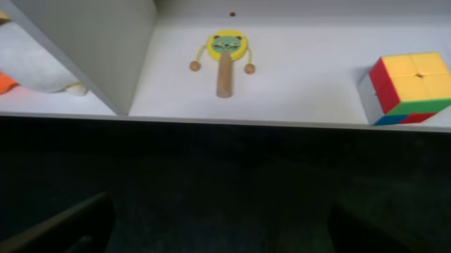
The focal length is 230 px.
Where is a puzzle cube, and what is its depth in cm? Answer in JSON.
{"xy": [404, 87], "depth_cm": 19.8}
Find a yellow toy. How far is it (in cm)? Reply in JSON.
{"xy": [227, 43], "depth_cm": 28.9}
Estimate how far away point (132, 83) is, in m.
0.273
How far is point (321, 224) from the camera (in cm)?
28.5
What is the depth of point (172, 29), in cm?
31.9
